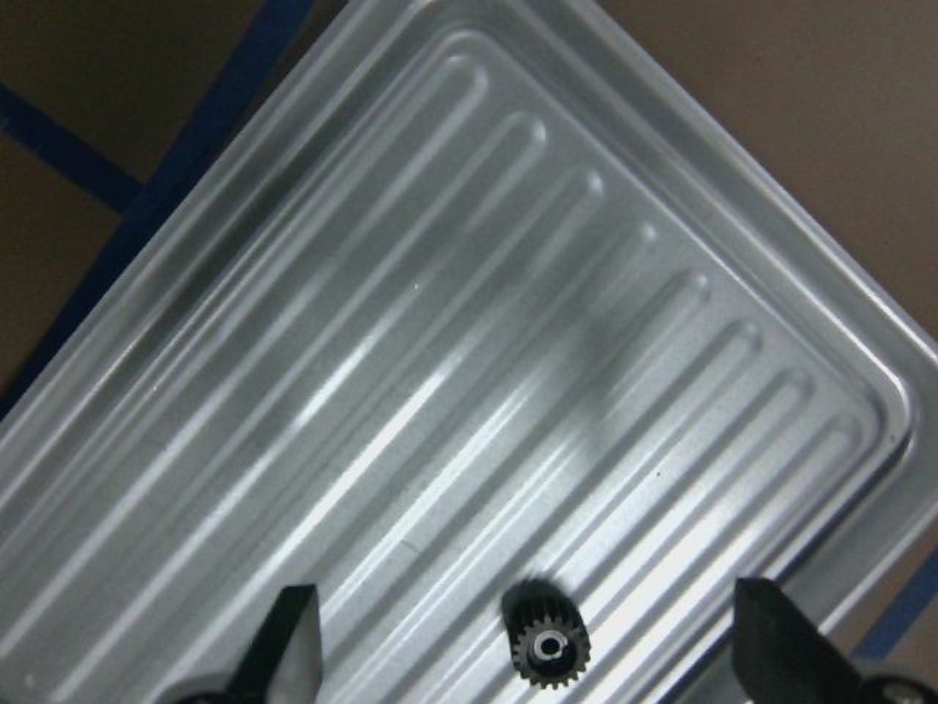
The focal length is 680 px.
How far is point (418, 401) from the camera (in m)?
0.184
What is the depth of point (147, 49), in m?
0.169
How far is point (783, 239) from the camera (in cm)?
18.4
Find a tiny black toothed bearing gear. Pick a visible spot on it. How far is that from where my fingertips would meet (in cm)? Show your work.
Where the fingertips would meet: at (522, 597), depth ~ 16.0 cm
Tiny black toothed bearing gear: at (548, 637), depth ~ 18.5 cm
Ahead = object depth - fingertip depth = 18.5 - 16.0 = 2.5 cm
Right of the fingertips ~ 0.9 cm
Down from the fingertips ~ 2.0 cm
Total distance = sqrt(ahead**2 + right**2 + down**2) = sqrt(2.5**2 + 0.9**2 + 2.0**2) = 3.3 cm
